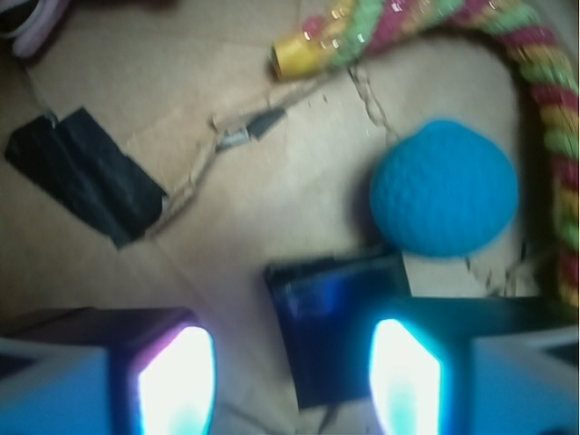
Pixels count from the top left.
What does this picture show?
A gripper's two fingers reach over a worn, brownish surface with a blue ball, a dark square object, a flat black piece and a glittery striped rope-like object.

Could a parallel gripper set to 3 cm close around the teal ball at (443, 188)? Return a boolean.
false

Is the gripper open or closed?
It is open.

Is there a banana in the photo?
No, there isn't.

